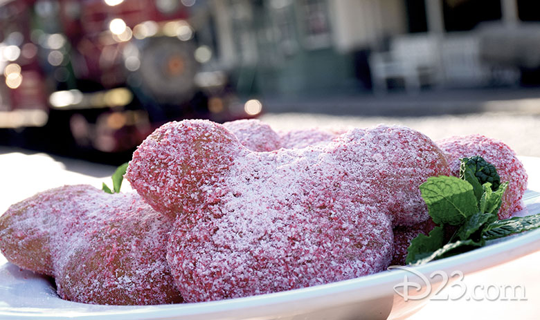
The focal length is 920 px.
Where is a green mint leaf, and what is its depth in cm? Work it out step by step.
Location: (451, 250)
Edge pixels: (412, 263), (482, 240)
Size in the image = sqrt((482 - 412)**2 + (263 - 240)**2) = 74 px
True size ~ 2.2 cm
Distance from the camera = focal length * true size / size in the image = 920 * 2.2 / 74 = 27.4 cm
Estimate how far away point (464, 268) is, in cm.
25.8
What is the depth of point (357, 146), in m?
0.310
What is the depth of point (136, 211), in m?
0.330
